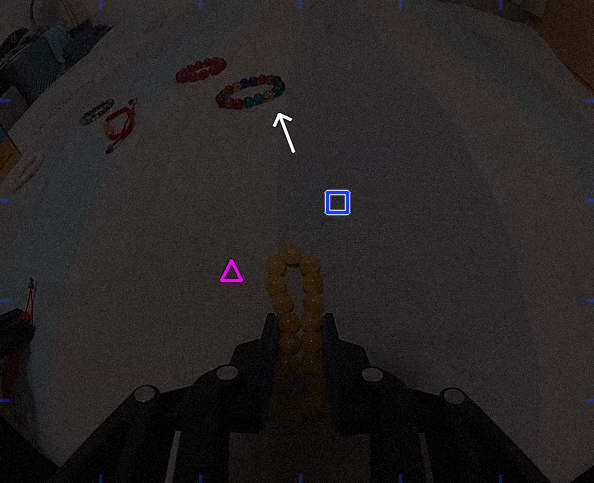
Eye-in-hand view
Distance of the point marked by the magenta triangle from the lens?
Around 5.4 inches
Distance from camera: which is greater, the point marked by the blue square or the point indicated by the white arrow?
The point indicated by the white arrow
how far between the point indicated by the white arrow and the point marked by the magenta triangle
Around 5.5 inches
